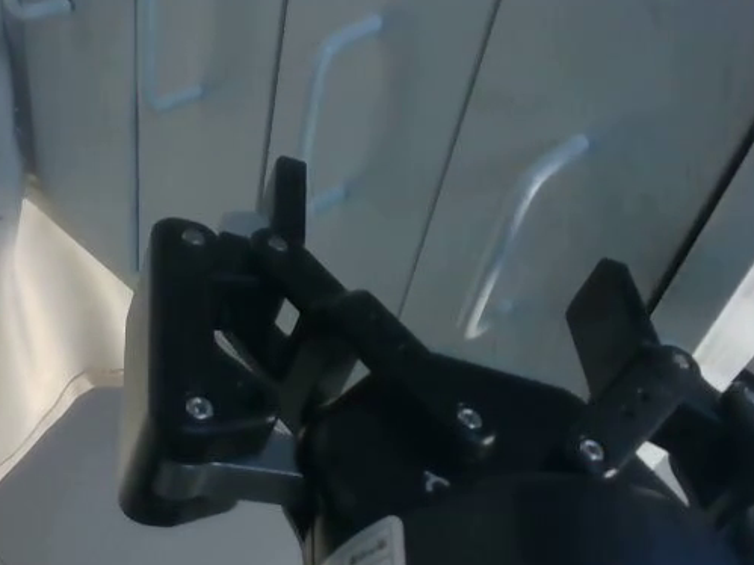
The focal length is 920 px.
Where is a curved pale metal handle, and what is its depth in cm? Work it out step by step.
Pixel: (570, 148)
Endpoints: (467, 317), (564, 142)
Size in the image = √((564 − 467)² + (317 − 142)²) = 200 px
Actual size ≈ 5.7 cm
Depth = focal length × actual size ÷ size in the image = 920 × 5.7 ÷ 200 = 26.2 cm
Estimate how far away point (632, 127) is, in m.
0.243
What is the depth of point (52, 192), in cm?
48.9
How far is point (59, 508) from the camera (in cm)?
134.0
